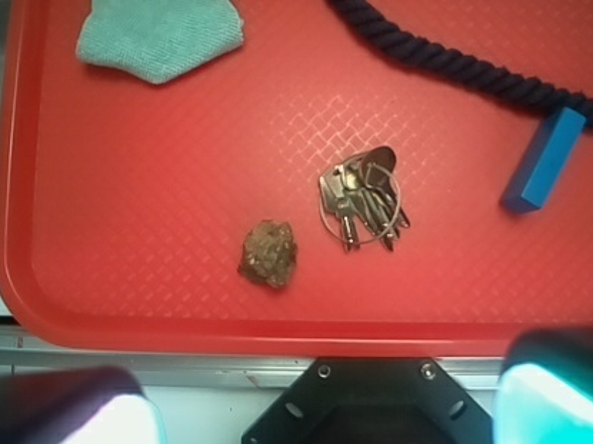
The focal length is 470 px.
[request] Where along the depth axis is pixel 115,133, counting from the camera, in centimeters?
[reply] ~29.8 centimeters
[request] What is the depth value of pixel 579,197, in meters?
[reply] ~0.280 meters
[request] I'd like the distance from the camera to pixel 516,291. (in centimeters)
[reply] ~27.6 centimeters
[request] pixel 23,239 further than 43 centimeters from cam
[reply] No
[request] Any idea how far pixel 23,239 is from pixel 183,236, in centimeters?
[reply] ~9.7 centimeters
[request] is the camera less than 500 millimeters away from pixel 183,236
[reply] Yes
